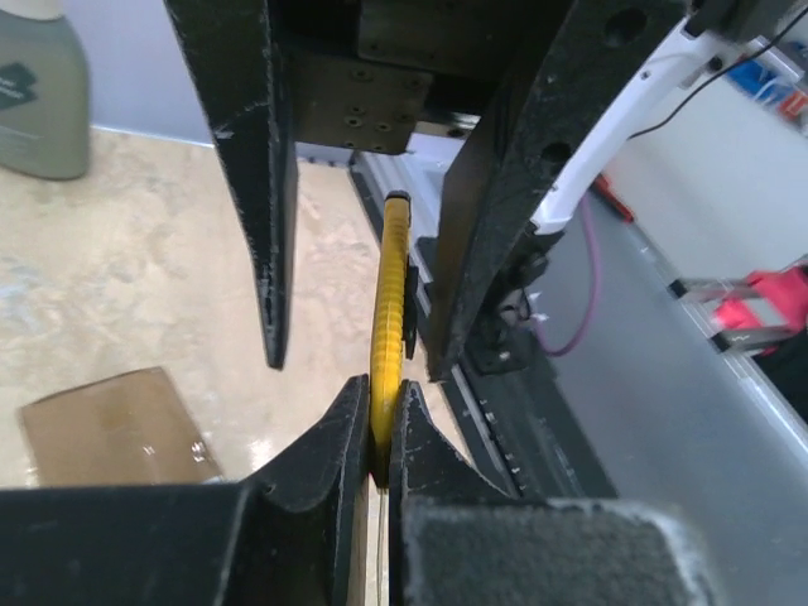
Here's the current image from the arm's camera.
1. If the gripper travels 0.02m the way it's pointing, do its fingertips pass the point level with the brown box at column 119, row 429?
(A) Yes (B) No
(B) No
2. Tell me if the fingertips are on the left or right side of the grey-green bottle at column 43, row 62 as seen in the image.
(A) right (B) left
(A) right
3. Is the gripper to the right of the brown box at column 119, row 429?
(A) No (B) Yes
(B) Yes
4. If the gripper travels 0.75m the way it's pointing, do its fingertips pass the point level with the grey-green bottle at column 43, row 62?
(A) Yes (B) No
(A) Yes
